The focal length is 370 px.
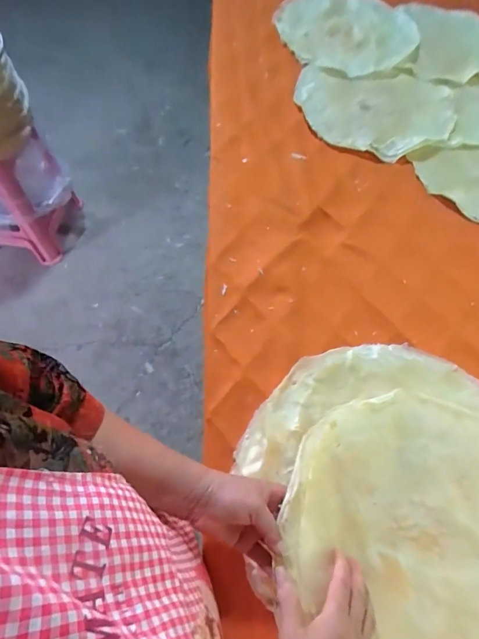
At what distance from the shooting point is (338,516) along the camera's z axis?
1.456 feet

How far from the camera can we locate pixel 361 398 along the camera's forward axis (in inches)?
20.27

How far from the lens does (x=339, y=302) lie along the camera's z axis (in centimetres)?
64.6

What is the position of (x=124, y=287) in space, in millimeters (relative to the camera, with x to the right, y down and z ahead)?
(-492, -136, 1582)

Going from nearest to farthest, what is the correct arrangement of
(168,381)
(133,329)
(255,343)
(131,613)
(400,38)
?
1. (131,613)
2. (255,343)
3. (400,38)
4. (168,381)
5. (133,329)

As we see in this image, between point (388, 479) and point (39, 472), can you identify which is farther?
point (388, 479)

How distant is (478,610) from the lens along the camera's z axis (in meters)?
0.431

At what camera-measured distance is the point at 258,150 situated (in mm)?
792

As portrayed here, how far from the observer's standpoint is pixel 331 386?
0.559m

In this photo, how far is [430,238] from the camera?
28.58 inches

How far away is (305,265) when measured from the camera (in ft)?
2.197

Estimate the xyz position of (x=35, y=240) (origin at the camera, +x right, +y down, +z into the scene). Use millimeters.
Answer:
(-799, -311, 1447)

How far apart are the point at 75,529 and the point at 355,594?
325mm

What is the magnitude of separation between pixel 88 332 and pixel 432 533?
4.463 feet

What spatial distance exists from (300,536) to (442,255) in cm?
56.7

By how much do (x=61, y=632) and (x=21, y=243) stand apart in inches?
61.85

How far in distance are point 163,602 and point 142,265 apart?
1543 millimetres

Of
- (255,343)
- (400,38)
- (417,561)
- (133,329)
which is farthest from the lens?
(133,329)

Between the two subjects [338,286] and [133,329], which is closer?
[338,286]

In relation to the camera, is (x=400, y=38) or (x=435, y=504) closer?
(x=435, y=504)

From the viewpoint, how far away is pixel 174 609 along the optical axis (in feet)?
0.788

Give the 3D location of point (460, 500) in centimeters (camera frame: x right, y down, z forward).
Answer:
(29.1, 23.8, 48.6)

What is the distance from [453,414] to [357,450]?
0.160 meters
